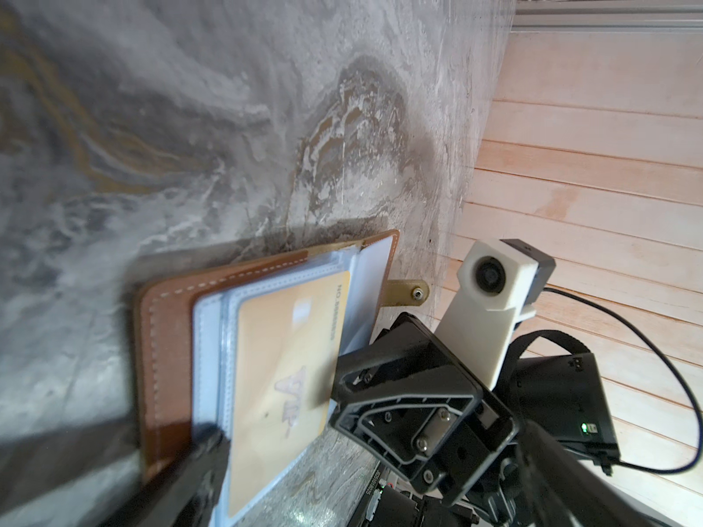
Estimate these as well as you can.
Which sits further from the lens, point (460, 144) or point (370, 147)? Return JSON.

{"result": "point (460, 144)"}

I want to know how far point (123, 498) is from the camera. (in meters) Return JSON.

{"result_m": 0.081}

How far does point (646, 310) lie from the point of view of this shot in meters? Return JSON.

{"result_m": 0.513}

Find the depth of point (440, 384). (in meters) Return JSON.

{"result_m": 0.155}

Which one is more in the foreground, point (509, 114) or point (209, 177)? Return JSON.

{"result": "point (209, 177)"}

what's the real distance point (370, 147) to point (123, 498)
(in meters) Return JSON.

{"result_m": 0.155}

